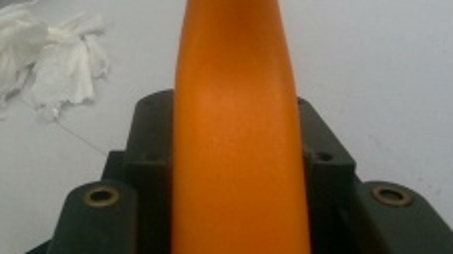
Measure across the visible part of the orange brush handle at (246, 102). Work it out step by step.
Real size: about 2.2 cm
Edges: (175, 104), (294, 101)
Apparent size = sqrt((294 - 175)^2 + (104 - 101)^2) = 119 px
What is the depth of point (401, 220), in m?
0.066
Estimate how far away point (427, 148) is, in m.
0.221
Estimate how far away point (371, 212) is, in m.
0.068
